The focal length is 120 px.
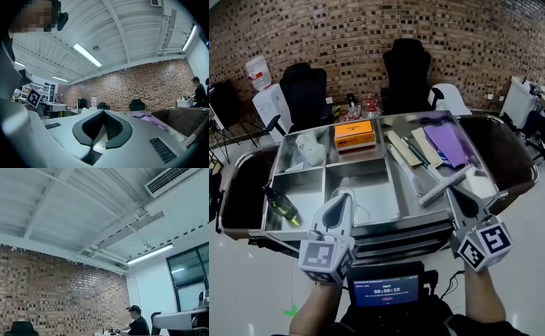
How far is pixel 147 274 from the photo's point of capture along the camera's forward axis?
19.322 feet

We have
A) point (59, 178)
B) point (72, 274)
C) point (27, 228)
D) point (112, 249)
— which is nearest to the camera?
point (59, 178)

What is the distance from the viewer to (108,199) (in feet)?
10.217

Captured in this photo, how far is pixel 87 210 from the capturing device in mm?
3308

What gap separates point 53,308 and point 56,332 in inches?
25.48

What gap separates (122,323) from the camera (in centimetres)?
482.9

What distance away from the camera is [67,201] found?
9.504 ft

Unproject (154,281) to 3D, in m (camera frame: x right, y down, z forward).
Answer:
(2.243, 1.173, 5.631)

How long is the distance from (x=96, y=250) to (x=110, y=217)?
127.4 cm

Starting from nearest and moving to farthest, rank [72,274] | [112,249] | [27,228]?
[27,228] → [72,274] → [112,249]

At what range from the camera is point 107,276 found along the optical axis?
5.352 m

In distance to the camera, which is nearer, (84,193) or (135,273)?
(84,193)

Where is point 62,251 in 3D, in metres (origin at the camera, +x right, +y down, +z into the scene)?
(-1.356, -0.067, 3.941)

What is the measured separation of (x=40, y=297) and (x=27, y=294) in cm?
32.9

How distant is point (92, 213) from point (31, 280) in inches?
94.23

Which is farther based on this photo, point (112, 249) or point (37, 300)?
point (112, 249)

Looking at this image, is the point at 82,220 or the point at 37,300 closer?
the point at 37,300

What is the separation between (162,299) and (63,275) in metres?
4.220

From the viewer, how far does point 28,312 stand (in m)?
2.115

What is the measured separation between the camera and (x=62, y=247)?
4084 millimetres

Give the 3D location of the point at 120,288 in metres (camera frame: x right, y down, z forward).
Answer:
(0.786, 1.641, 5.806)

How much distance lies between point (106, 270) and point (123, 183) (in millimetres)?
3530

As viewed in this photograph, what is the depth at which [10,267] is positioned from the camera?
231.1 centimetres
